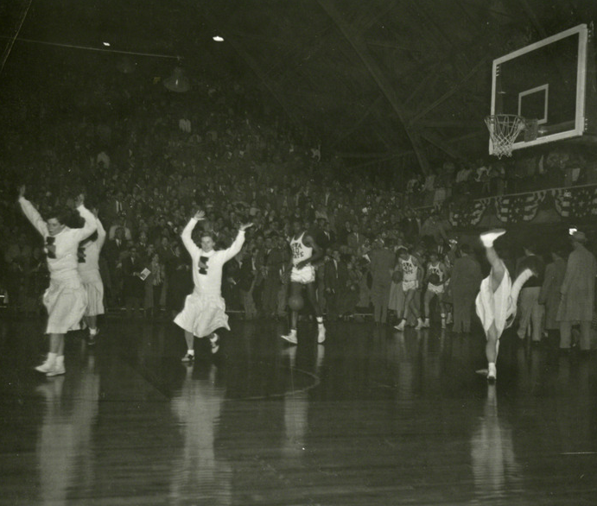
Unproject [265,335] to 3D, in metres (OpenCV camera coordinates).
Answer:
(-0.59, 1.49, 12.27)

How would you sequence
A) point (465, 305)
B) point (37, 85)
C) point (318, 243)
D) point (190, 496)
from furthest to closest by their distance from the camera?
point (37, 85) > point (465, 305) > point (318, 243) > point (190, 496)

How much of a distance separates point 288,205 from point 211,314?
39.5ft

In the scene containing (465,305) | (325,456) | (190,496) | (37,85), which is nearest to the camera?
(190,496)

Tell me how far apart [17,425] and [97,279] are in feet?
17.1

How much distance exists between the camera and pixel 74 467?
4060 millimetres

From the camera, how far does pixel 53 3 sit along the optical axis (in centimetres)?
1958

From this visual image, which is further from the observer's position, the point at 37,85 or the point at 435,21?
the point at 37,85

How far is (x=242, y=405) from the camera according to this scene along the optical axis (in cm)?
608

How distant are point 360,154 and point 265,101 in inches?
162

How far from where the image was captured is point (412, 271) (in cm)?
1510

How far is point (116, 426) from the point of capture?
16.9ft

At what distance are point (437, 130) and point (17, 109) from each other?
1320cm

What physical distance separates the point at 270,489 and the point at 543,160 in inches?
624

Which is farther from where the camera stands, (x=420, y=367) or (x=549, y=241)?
(x=549, y=241)

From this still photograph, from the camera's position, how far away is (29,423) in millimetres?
5133

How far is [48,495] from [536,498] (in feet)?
8.68

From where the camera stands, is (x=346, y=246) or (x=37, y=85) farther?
(x=37, y=85)

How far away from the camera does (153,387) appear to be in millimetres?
6779

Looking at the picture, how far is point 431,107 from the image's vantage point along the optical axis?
18955 mm

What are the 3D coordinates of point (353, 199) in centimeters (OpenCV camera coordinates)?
(180, -176, 2212)

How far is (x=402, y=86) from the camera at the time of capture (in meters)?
19.8

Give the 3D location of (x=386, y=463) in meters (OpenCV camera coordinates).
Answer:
(0.57, 1.37, 4.42)
